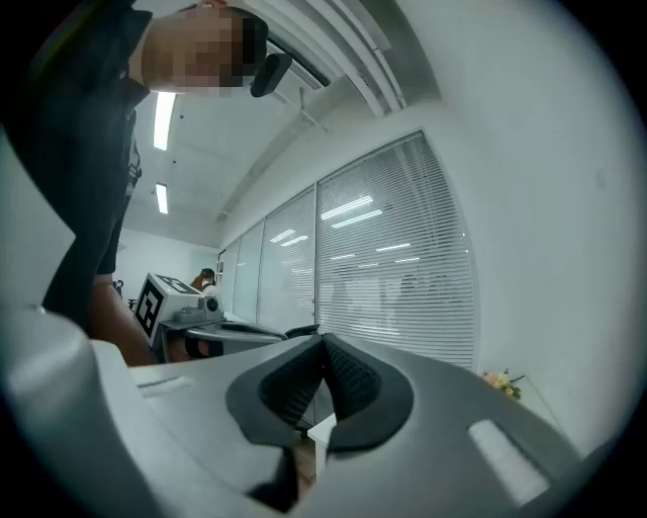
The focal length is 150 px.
* **closer to viewer the spot at pixel <189, 246> vs the spot at pixel <392, 298>:** spot at pixel <392, 298>
* **range to the spot at pixel <359, 244> (mm):** 1115
* **the spot at pixel <413, 133> depth from viewpoint (mm):** 920
* **the spot at pixel <374, 305> to the spot at pixel <413, 133> dist (mm):** 1380
* **nearer to lens (the spot at pixel <182, 245> / the spot at pixel <374, 305>):** spot at pixel <374, 305>
* **the spot at pixel <406, 154> range from camera (mm):** 963
